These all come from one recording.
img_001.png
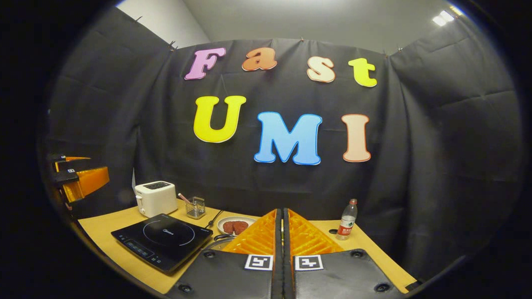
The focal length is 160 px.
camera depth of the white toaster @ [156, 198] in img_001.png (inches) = 23.3
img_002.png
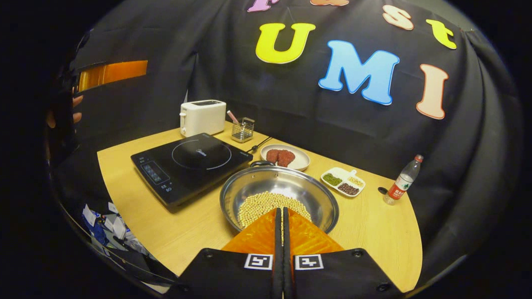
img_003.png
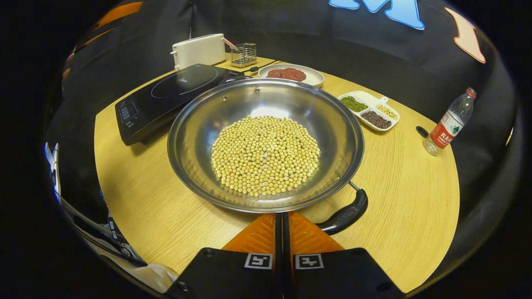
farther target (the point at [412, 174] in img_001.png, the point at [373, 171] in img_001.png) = point at [373, 171] in img_001.png
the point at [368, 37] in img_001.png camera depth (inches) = 54.7
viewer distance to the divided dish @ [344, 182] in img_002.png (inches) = 20.9
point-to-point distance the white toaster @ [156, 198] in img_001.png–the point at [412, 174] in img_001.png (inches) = 51.2
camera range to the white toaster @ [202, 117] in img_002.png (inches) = 26.2
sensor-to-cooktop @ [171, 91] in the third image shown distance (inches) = 12.7
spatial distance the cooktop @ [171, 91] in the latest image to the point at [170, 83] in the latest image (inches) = 2.9
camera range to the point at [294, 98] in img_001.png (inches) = 34.6
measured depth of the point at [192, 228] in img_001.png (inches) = 20.1
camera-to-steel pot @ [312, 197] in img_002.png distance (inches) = 16.3
